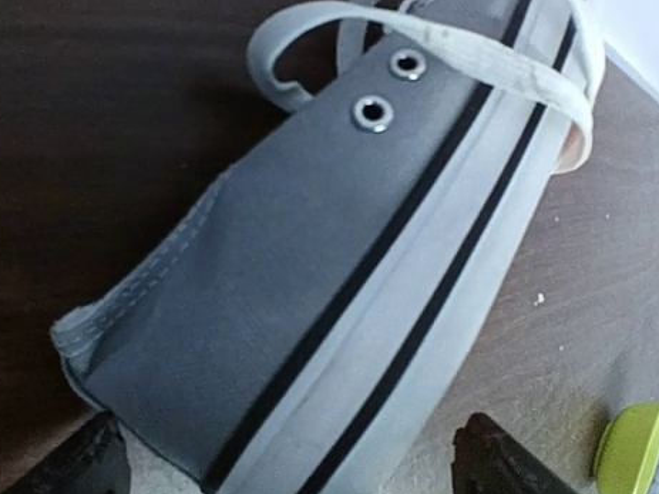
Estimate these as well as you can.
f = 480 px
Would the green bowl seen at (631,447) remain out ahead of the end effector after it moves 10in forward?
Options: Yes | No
No
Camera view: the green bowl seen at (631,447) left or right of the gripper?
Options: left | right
right
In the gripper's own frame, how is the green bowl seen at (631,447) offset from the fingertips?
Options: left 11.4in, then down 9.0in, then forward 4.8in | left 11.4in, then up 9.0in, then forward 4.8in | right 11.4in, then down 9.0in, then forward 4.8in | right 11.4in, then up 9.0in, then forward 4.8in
right 11.4in, then down 9.0in, then forward 4.8in
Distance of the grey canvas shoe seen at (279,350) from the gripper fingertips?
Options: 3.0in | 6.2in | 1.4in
1.4in
